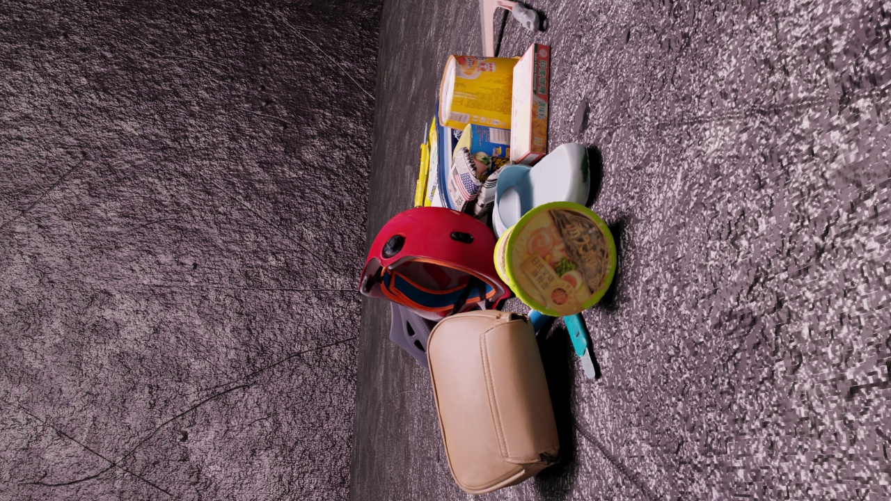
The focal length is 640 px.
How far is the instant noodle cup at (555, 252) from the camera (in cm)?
67.3
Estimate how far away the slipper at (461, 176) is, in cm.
107.2
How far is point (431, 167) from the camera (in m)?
1.25
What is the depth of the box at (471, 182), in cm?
92.3
